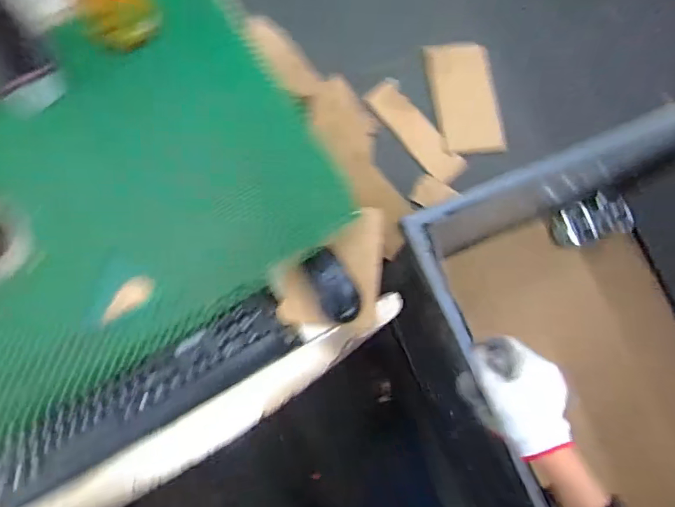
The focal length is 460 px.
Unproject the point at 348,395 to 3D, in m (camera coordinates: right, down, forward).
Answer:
(0.034, 0.423, 1.317)

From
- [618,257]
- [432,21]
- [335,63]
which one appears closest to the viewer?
[618,257]

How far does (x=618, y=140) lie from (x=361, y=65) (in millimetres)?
1334

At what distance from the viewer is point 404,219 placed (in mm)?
727

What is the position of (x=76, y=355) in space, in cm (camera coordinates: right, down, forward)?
(-35.5, 14.1, 61.0)

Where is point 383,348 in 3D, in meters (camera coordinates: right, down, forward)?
(0.128, 0.271, 1.264)

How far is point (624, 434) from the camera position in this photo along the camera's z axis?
51.11 inches

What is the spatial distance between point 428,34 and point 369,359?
1.37 meters

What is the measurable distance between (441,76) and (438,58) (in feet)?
0.19

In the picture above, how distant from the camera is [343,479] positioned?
128.8cm

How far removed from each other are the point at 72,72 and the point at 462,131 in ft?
3.96

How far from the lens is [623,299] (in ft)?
4.22

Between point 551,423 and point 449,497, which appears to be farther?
point 449,497

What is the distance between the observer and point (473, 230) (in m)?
1.42

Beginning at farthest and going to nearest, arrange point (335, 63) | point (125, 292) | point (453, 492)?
1. point (335, 63)
2. point (453, 492)
3. point (125, 292)

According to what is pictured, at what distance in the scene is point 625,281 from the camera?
126.6cm

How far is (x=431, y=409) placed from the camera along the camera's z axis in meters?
1.18

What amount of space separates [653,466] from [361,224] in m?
1.25

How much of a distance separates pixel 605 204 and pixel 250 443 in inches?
47.49

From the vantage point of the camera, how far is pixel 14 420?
1.956 feet

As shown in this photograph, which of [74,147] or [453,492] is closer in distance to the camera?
[74,147]

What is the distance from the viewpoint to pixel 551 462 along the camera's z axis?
45.3 cm
